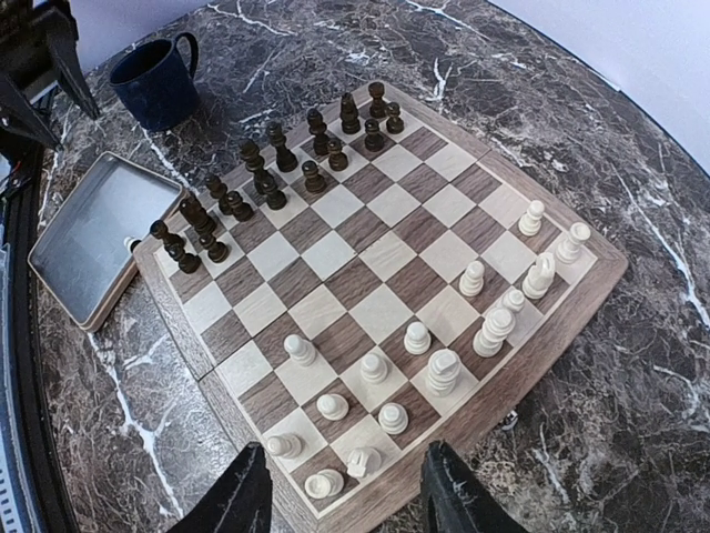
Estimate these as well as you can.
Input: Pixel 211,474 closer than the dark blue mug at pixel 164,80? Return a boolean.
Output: true
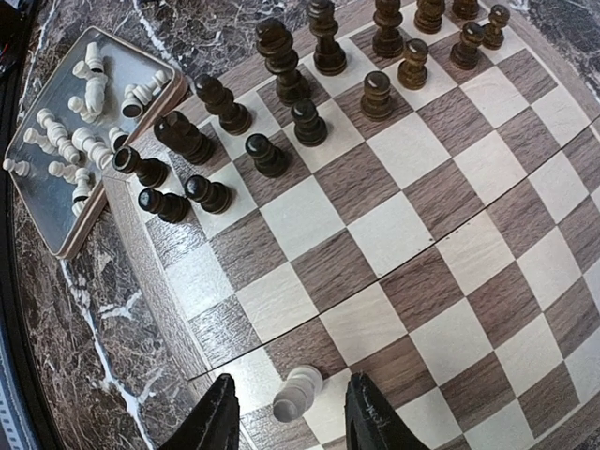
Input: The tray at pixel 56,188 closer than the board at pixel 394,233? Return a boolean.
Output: false
